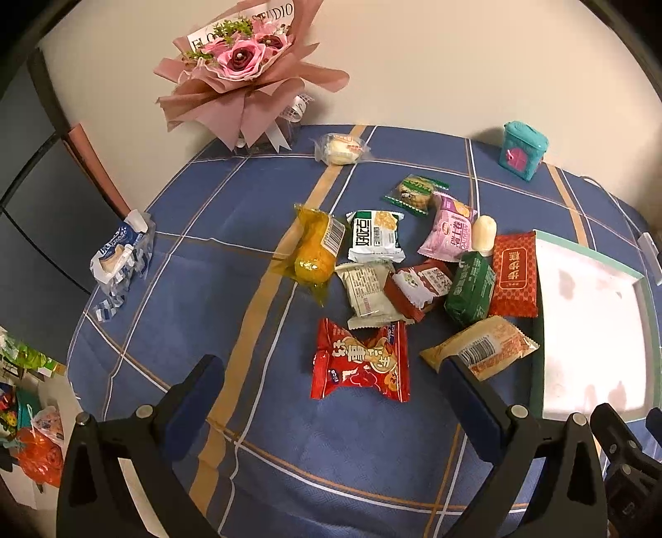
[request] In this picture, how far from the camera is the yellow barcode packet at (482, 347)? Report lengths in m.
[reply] Approx. 0.174 meters.
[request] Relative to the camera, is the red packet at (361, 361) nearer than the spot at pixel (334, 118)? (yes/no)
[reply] Yes.
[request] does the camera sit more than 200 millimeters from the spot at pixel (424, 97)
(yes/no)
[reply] Yes.
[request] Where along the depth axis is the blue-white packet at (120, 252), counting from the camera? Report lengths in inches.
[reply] Approx. 13.4 inches.
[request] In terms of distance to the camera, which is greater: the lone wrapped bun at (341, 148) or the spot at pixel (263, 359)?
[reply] The lone wrapped bun at (341, 148).
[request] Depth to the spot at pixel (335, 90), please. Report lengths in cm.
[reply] Approx. 32.8 centimeters.
